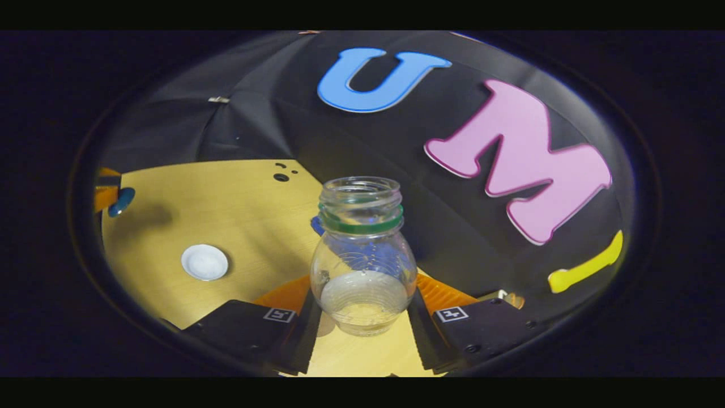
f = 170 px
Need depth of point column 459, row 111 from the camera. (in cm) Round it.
21
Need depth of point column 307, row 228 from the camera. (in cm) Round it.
41
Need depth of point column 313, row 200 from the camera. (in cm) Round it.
50
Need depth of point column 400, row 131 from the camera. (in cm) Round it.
31
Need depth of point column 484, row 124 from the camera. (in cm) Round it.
19
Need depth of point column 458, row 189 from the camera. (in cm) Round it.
30
